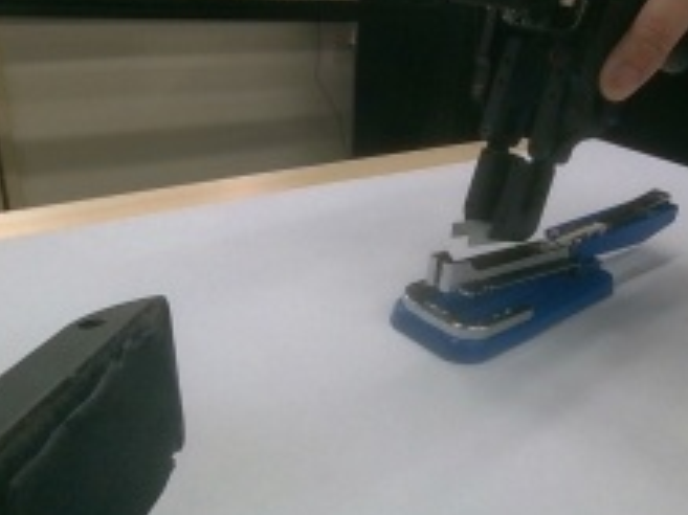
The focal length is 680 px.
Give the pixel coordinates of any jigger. I don't see the jigger anywhere in the frame.
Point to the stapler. [510, 293]
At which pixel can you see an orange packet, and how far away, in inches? I don't see any orange packet in this image.
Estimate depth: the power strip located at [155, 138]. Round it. I don't see any power strip in this image.
